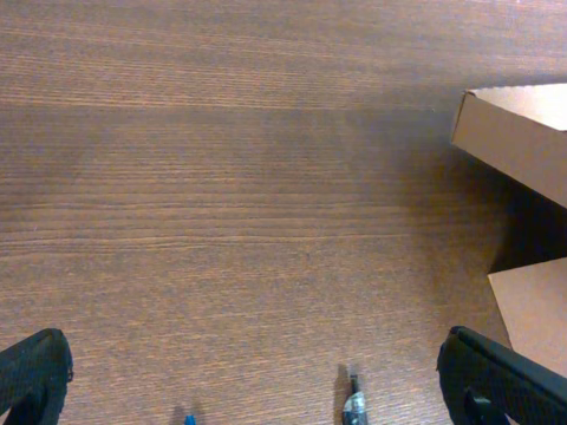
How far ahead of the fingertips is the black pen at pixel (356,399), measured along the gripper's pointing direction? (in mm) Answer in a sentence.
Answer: The fingertips would draw even with the black pen at pixel (356,399) after a forward move of 88 mm.
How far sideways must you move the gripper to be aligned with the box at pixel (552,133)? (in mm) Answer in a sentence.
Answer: The lateral shift required before the jaws line up with the box at pixel (552,133) is 166 mm right.
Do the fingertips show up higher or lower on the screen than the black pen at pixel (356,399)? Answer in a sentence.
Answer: In the shot, the fingertips appear higher than the black pen at pixel (356,399).
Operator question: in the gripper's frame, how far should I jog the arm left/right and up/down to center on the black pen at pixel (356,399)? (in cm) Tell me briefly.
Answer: You'd move 5.9 cm right and 13.2 cm down.
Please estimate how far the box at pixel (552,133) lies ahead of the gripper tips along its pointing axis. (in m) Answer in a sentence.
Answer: Projected onto the approach axis, the distance from the fingertips to the box at pixel (552,133) comes to 0.143 m.
